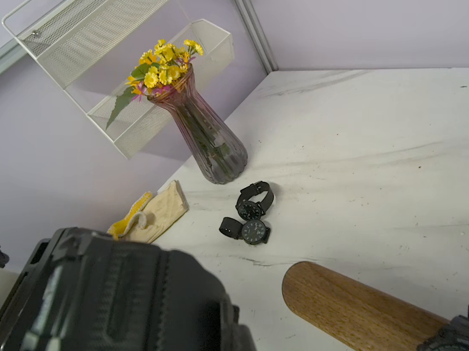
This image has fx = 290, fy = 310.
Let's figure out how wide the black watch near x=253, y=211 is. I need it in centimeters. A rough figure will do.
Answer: 7 cm or so.
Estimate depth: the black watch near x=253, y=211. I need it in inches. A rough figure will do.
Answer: Maybe 18 in.
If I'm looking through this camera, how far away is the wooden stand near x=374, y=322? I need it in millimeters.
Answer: Depth: 222 mm.
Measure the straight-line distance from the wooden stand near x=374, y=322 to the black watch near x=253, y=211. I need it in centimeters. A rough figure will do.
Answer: Somewhere around 26 cm.
